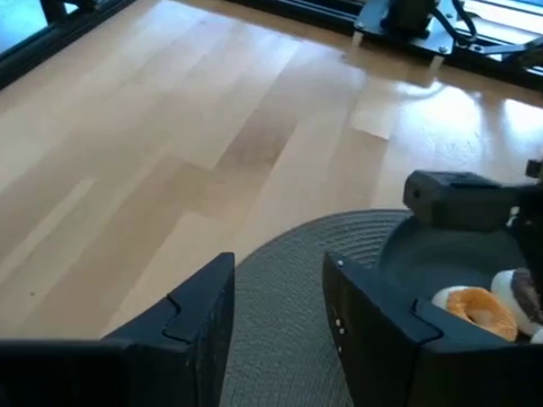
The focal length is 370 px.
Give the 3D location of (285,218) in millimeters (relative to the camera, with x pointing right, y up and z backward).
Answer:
(11, -13, -305)

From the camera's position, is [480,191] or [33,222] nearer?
[480,191]

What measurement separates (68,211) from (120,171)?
5.6 centimetres

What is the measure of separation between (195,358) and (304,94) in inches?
15.66

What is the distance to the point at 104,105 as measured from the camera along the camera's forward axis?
36.4 cm

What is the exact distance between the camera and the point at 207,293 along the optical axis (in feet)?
0.25

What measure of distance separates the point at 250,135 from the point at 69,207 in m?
0.18

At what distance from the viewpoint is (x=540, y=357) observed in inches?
1.59

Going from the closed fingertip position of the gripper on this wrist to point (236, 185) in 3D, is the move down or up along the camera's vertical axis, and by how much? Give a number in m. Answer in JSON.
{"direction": "up", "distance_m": 0.035}

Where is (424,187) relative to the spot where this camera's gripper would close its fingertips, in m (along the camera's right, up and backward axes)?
(0.071, 0.028, -0.072)

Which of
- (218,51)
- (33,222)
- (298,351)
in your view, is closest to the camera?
(298,351)

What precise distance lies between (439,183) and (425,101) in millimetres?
304

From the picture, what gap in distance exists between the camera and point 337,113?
405 millimetres

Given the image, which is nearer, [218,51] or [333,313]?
[333,313]

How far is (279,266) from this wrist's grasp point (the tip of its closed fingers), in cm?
16.6

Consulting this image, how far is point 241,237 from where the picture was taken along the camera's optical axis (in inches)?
11.28

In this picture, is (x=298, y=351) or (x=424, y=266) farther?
(x=424, y=266)

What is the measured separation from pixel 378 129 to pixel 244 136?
5.66 inches

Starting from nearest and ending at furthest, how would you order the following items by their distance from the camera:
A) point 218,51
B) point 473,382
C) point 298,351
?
point 473,382, point 298,351, point 218,51

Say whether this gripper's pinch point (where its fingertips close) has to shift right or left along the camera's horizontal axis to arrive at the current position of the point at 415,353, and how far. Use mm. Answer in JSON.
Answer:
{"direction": "right", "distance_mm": 21}

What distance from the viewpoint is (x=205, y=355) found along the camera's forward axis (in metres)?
0.06

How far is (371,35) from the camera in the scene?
49.2cm

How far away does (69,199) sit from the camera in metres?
0.29

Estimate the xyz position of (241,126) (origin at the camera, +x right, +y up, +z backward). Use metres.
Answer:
(-0.031, 0.078, -0.371)

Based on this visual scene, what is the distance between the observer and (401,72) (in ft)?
1.55

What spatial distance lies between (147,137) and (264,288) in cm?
18.8

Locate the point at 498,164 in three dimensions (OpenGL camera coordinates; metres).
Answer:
(0.229, 0.039, -0.385)
